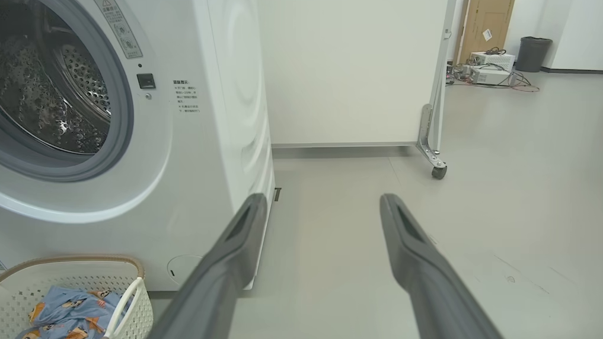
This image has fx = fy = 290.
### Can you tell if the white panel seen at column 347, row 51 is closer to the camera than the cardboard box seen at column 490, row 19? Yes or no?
Yes

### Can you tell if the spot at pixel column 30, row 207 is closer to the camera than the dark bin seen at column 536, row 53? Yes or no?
Yes

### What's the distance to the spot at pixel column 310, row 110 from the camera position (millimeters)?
1101 millimeters

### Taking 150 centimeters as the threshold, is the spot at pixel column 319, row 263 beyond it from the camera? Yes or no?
No

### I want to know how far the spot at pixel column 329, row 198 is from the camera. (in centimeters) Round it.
96 centimeters

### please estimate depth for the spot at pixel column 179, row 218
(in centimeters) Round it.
52 centimeters

